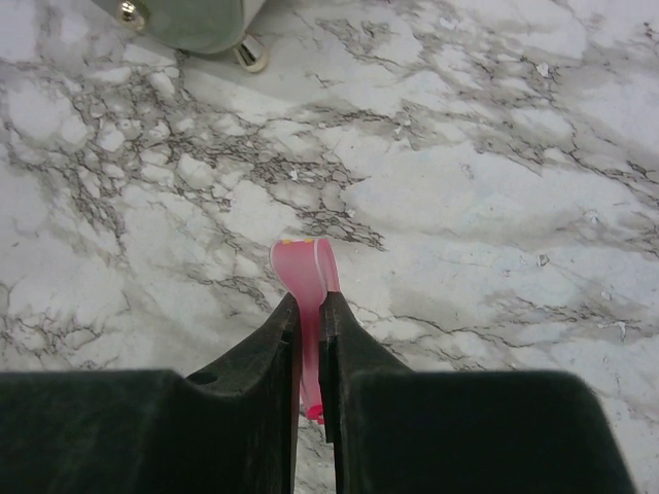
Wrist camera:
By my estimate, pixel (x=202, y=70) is 36cm from the camera.
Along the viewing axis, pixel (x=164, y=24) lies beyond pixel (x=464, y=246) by 5cm.
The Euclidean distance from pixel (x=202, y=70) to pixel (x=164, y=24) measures 5cm.
